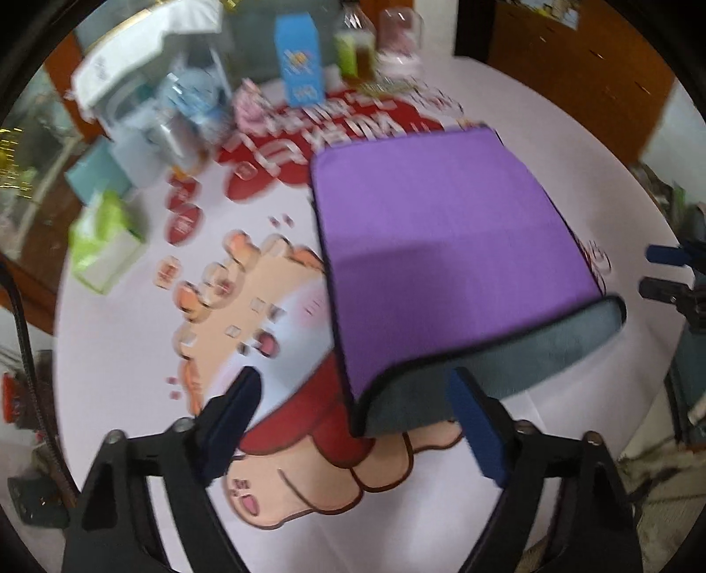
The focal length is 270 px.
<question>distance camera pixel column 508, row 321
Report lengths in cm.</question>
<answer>20.4 cm</answer>
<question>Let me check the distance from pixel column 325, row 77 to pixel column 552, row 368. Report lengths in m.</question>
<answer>0.647 m</answer>
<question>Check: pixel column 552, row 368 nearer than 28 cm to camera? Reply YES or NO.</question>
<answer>YES</answer>
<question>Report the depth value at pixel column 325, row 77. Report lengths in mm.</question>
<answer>449 mm</answer>
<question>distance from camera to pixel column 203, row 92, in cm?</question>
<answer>27.6 cm</answer>
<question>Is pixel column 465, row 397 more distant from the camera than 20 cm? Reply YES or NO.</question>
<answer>NO</answer>
